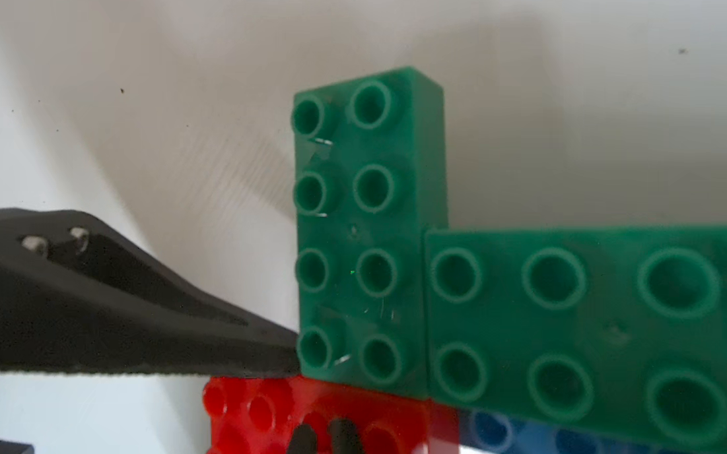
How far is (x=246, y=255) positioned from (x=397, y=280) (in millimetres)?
82

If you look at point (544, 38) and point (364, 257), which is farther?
point (544, 38)

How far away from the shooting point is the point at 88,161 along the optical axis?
0.196 metres

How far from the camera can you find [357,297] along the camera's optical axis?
0.094m

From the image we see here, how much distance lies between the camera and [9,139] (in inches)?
9.21

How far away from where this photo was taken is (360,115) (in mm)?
92

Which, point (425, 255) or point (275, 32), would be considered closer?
point (425, 255)

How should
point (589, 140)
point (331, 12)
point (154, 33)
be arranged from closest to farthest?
point (589, 140), point (331, 12), point (154, 33)

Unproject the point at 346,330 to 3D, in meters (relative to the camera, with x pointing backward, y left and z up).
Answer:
(-0.096, 0.004, -0.020)

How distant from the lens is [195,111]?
163mm

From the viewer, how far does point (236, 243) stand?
15.6 centimetres

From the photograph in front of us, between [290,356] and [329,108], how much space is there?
5.5cm

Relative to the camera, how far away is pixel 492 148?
11.7 centimetres

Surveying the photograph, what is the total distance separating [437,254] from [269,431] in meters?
0.062

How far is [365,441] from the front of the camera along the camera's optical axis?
94 mm

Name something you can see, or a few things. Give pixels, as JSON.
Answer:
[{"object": "pinwheel", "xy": [568, 306]}]

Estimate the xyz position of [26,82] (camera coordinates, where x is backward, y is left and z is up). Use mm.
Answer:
(-226, 191, 76)

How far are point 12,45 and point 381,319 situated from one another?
281 millimetres
